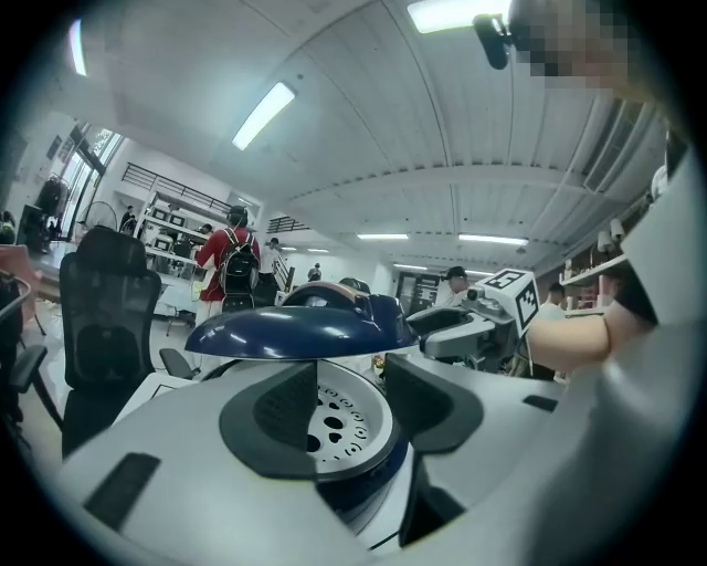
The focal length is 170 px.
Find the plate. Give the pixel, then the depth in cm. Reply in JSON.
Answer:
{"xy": [337, 409], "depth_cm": 21.0}

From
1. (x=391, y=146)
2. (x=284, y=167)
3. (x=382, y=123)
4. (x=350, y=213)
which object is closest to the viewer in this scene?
(x=382, y=123)

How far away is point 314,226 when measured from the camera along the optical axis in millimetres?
4271

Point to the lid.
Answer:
[298, 329]

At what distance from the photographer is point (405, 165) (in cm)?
190.4

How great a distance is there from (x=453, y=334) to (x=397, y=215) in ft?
11.389

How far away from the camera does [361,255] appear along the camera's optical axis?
16.766 feet

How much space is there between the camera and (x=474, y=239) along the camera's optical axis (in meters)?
2.512

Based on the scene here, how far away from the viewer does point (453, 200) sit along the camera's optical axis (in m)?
2.285

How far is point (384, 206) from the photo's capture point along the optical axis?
3050mm

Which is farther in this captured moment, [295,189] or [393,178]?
[295,189]

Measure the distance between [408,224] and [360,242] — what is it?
1664 mm

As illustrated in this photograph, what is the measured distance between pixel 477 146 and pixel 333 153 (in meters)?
1.778

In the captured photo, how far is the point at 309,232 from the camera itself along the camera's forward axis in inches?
202.70

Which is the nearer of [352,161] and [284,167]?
[352,161]

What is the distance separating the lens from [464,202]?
2.256 metres

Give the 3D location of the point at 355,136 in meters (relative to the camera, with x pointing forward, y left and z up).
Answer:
(1.615, -0.043, 1.651)

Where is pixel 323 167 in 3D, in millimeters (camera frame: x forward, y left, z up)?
(2288, 438, 1695)

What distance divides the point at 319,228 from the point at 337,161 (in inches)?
92.91
